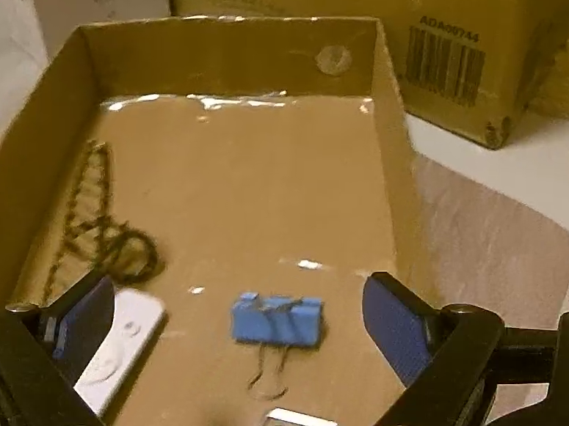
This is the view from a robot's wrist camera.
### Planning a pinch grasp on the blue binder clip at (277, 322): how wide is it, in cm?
2.4 centimeters

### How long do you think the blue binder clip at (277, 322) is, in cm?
4.2 centimeters

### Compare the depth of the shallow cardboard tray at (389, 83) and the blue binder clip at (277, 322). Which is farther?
the shallow cardboard tray

